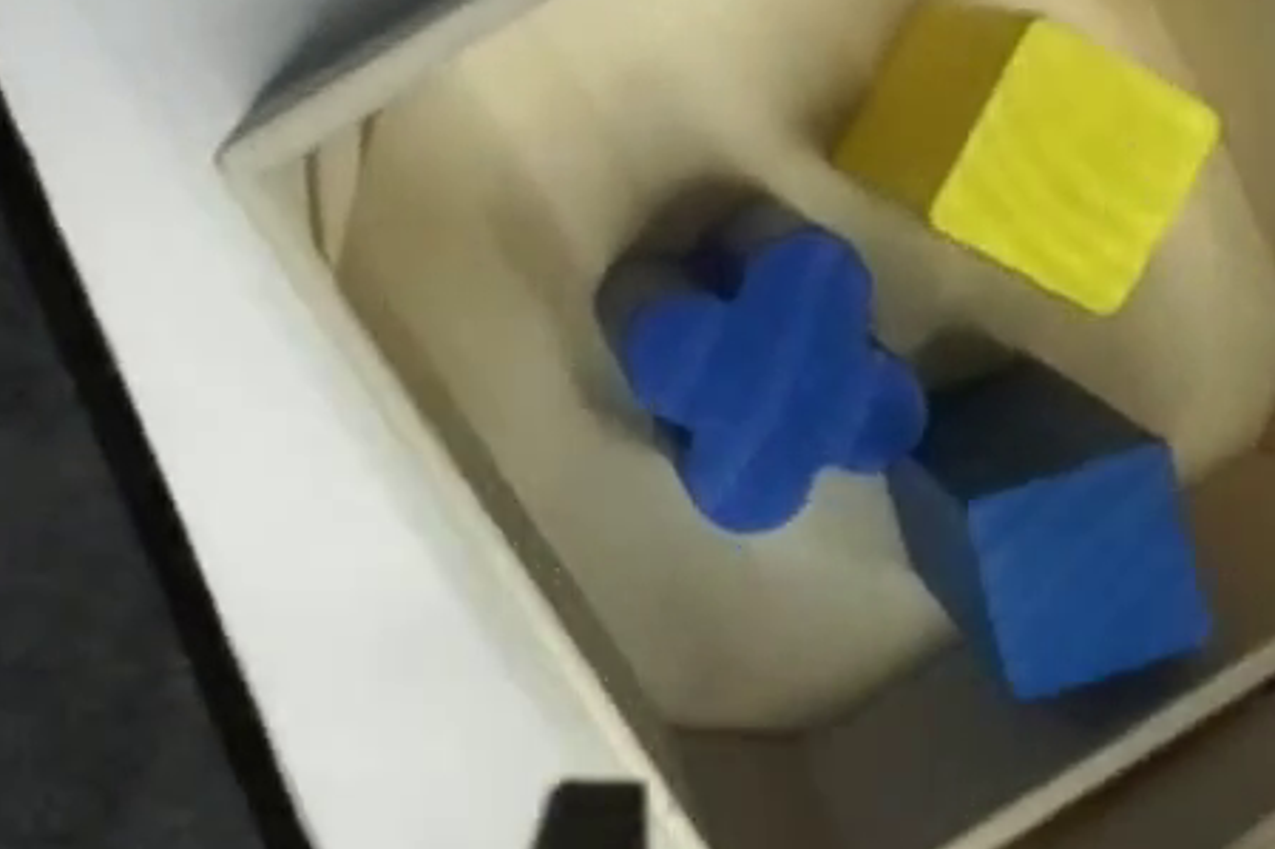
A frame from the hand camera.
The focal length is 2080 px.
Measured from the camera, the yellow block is 26.2 cm away.
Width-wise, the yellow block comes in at 2.9 cm.
